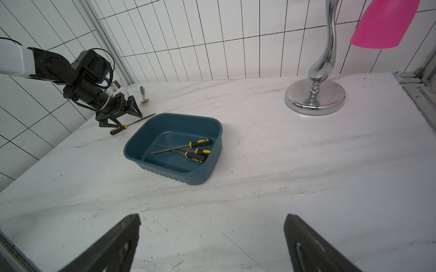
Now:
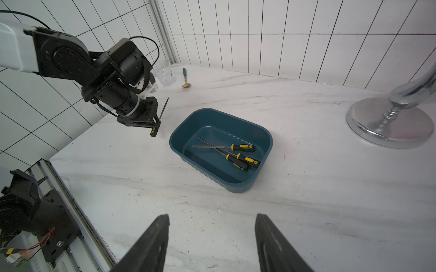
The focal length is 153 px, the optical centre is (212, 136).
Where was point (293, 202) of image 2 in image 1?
[249, 178]
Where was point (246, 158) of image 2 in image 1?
[203, 150]
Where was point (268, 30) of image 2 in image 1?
[210, 40]
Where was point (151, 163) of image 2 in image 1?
[109, 180]
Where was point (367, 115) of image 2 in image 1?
[299, 93]
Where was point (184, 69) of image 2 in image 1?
[141, 87]
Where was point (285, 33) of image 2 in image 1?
[224, 41]
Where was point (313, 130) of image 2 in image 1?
[260, 115]
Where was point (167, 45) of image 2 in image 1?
[122, 67]
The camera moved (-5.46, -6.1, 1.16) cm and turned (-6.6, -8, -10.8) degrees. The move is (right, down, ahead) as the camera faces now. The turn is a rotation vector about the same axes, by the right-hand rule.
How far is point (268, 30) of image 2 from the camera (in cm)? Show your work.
Same point in image 1: (210, 40)
Lens distortion: small, but non-square pixels can throw off triangulation
Depth ≈ 53.3 cm
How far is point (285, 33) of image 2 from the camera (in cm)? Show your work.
Same point in image 1: (224, 41)
Lens distortion: small, but non-square pixels can throw off triangulation
Depth ≈ 51.3 cm
